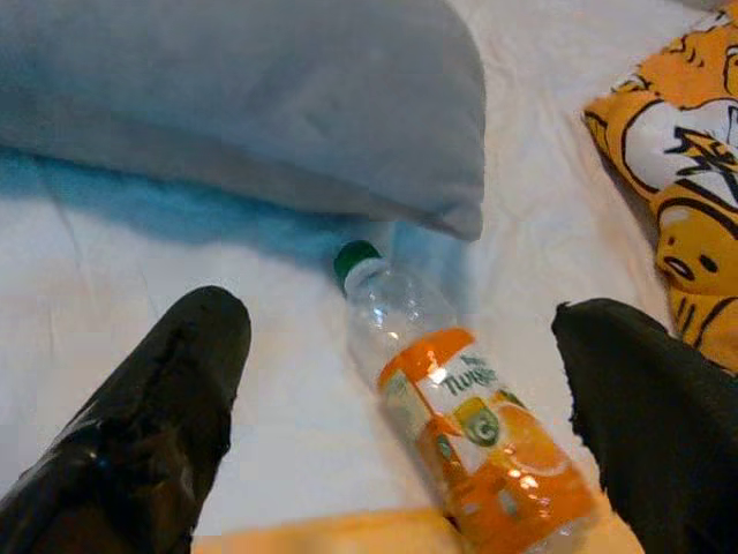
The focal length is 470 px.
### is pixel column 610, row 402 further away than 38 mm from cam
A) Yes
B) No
A)

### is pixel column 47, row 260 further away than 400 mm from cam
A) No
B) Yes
A)

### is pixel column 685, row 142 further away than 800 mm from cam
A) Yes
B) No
B)

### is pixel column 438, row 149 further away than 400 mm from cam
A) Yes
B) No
B)

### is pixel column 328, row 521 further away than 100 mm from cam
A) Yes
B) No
A)

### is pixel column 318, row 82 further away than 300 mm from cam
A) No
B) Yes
A)

